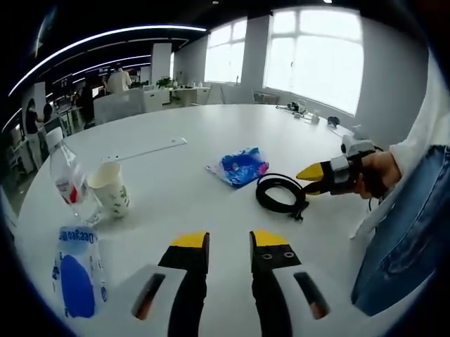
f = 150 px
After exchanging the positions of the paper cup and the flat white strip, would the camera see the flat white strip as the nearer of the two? Yes
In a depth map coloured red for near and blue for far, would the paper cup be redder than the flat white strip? Yes
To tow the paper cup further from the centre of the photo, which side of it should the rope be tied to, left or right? Left
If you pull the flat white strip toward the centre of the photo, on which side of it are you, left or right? Right
